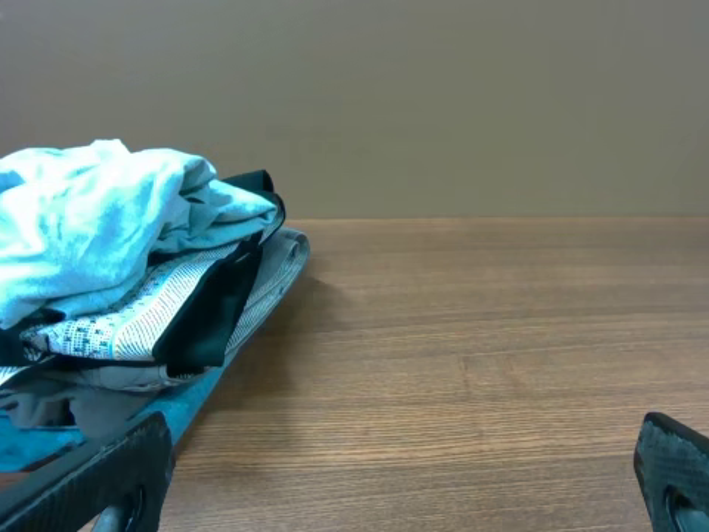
Prompt: Question for the scene: gripper goes 300 mm ahead in its facing direction — is the grey-looking cloth @ 42,404 still beyond it? Format: JSON
Response: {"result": false}

Prompt: State the lateral offset of the grey-looking cloth @ 42,404 with respect to the gripper tips. (Unit: mm) No need to be exact. Format: JSON Use signs: + is right.
Response: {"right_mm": -194}

Prompt: Is the fabric @ 55,216 rightward of where the gripper currently is? Format: JSON
Response: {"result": false}

